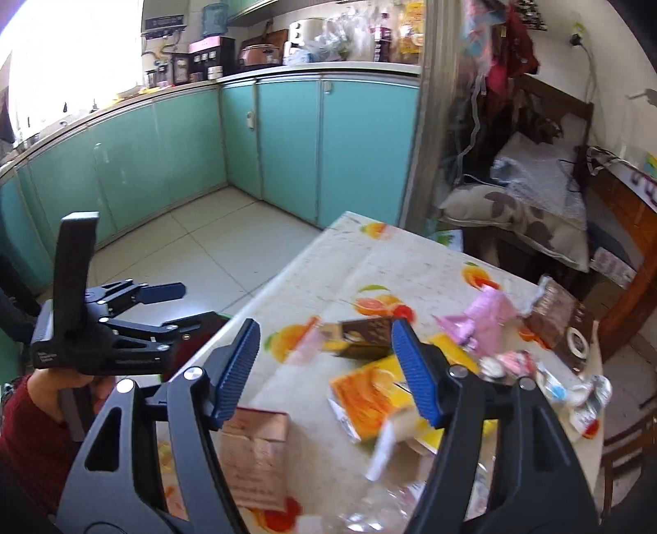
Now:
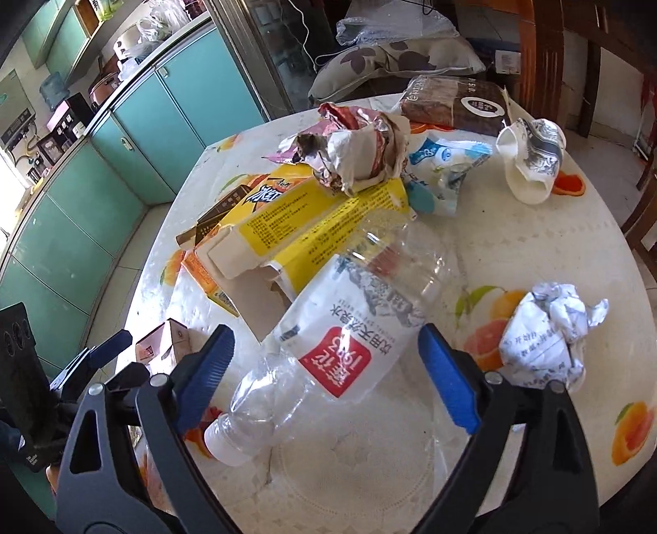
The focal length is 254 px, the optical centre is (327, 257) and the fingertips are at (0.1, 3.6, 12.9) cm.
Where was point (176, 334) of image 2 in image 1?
[286, 432]
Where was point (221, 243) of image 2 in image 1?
[405, 417]
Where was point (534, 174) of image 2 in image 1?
[576, 421]
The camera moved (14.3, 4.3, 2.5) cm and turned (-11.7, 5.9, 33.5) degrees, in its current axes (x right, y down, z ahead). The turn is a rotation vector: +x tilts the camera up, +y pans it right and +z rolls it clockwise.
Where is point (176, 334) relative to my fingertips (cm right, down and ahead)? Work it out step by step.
Same point in image 1: (286, 432)
Lens distortion: too large to triangulate
Depth by eye ~ 16.8 cm
Right of the camera ~ -11.9 cm
Down from the camera ~ 6.1 cm
From the fingertips = (right, down, depth) - fingertips = (-11.9, 6.1, 16.8) - (0.1, 3.6, 12.9) = (-12.0, 2.5, 3.9) cm
Would closing now pinch that exact spot? no
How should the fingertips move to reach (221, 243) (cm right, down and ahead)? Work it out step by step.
Same point in image 1: (405, 417)
Lens distortion: too large to triangulate
Depth by eye ~ 13.9 cm
Right of the camera ~ -6.2 cm
Down from the camera ~ -0.8 cm
From the fingertips = (right, down, depth) - fingertips = (-6.2, -0.8, 13.9) - (0.1, 3.6, 12.9) = (-6.3, -4.4, 1.0) cm
Would closing now pinch that exact spot? no
